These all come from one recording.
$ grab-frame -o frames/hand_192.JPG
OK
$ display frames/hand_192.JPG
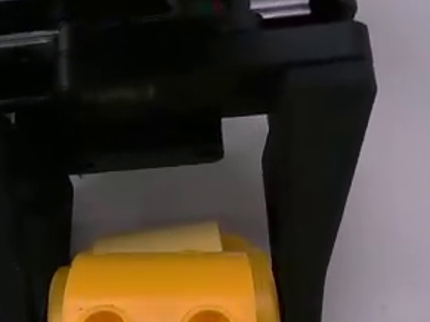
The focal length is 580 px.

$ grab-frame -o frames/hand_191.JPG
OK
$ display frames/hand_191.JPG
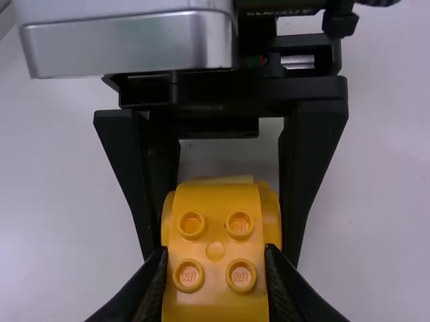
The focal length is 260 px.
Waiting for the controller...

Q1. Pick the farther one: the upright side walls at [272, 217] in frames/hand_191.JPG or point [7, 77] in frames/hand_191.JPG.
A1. point [7, 77] in frames/hand_191.JPG

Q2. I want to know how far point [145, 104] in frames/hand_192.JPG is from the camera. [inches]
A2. 5.2 in

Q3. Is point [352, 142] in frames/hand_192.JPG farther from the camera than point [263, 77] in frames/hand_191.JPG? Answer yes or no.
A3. yes

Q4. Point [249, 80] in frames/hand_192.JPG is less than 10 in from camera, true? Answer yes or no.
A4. yes

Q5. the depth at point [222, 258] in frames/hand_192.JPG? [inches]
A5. 4.0 in

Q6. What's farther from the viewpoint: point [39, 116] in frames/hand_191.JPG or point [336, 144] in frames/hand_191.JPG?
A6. point [39, 116] in frames/hand_191.JPG

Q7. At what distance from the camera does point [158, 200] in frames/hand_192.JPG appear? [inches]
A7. 7.7 in

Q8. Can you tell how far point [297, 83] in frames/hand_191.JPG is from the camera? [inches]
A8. 3.6 in

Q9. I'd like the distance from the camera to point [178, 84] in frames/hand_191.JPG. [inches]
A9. 3.9 in

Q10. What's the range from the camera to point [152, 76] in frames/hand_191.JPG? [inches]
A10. 4.1 in

